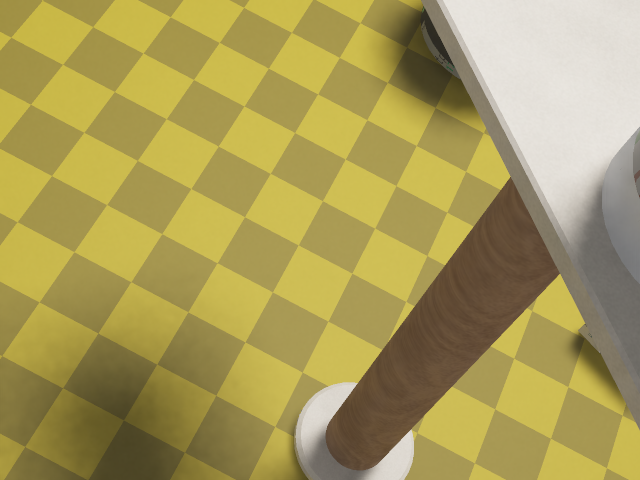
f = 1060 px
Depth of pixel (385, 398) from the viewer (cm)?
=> 41.6 centimetres
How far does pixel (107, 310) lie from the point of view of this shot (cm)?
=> 50.1 centimetres
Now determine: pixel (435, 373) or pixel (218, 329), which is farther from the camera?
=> Pixel (218, 329)
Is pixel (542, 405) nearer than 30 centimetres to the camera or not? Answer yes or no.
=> No
